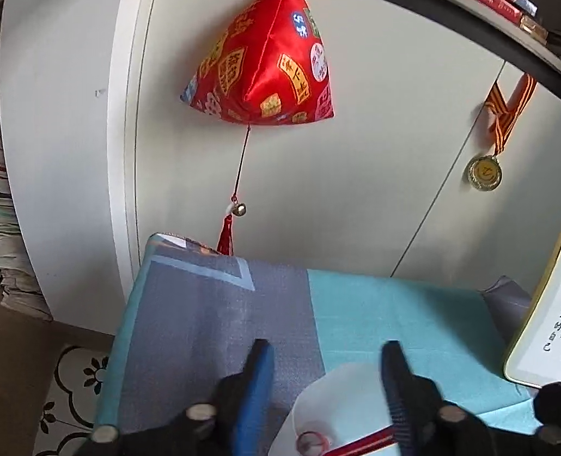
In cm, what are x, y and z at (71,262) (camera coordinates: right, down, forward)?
(-41.2, 5.4, 55.9)

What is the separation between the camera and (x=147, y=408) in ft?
0.668

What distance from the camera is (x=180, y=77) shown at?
1.410 ft

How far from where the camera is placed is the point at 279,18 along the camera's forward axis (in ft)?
1.026

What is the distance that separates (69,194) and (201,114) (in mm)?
251

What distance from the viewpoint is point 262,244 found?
0.610 metres

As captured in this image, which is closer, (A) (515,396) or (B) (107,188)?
(A) (515,396)

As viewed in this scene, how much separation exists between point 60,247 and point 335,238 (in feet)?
1.718

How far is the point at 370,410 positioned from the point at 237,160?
42.7cm

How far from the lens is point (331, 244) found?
611 mm

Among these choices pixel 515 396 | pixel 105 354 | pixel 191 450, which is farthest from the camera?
pixel 105 354

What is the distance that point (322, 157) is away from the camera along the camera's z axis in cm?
50.6

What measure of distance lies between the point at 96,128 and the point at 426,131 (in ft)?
1.605

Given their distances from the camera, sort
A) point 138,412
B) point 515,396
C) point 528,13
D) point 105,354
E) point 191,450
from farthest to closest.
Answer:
point 105,354, point 528,13, point 515,396, point 138,412, point 191,450

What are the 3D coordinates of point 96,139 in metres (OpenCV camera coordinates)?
(-0.267, -0.132, 0.416)

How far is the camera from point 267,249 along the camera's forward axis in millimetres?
618

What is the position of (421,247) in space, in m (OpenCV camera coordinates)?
(0.275, 0.035, 0.614)

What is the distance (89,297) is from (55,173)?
0.962 feet

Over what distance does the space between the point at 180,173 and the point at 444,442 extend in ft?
1.720

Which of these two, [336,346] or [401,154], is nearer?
[336,346]

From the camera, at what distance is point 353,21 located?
0.380m

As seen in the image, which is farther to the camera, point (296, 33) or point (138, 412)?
point (296, 33)

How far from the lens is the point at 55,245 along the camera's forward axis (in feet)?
1.751
